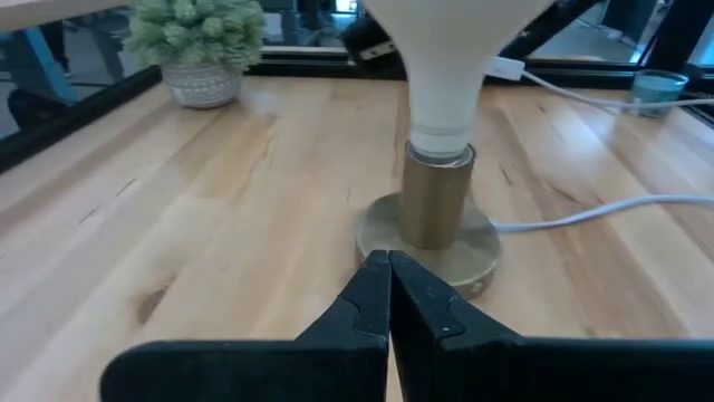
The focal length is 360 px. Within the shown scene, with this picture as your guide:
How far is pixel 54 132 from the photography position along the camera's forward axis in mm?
387

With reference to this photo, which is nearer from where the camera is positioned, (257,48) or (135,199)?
(135,199)

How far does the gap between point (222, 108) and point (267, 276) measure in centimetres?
30.3

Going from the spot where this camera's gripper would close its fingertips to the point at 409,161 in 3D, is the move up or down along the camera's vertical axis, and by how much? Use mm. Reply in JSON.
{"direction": "up", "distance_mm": 43}

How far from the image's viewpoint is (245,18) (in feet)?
1.37

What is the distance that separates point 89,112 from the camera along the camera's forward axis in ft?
1.40

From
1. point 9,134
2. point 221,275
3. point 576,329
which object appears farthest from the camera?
point 9,134

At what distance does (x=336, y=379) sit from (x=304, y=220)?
24.8 centimetres

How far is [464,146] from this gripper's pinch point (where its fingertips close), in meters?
0.11

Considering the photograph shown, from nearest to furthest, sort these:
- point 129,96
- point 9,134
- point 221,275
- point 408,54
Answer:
point 408,54
point 221,275
point 9,134
point 129,96

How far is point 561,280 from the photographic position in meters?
0.23

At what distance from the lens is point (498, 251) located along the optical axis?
0.23m

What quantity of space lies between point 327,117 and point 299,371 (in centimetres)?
42.0

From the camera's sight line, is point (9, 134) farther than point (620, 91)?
No

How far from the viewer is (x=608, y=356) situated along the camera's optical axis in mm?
35

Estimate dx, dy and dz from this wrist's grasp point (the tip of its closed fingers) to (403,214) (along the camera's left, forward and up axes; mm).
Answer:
(-17, 120, 12)

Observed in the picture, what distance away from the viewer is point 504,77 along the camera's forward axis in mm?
514

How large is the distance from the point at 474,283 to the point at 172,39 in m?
0.38

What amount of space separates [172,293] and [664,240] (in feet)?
1.13

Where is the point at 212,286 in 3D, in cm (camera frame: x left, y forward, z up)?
(9.3, 22.8, -5.2)

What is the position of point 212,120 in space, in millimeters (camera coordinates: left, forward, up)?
(177, 433, 101)

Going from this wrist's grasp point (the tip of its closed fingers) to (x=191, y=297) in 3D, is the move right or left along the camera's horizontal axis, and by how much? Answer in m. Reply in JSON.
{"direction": "left", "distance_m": 0.114}

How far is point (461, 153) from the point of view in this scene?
7.91 inches

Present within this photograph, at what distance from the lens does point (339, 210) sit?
0.956ft

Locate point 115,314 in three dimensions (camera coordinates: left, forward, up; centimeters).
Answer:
(14.4, 21.1, -6.5)

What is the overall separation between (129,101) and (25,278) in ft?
1.07

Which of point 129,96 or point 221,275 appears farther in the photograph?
point 129,96
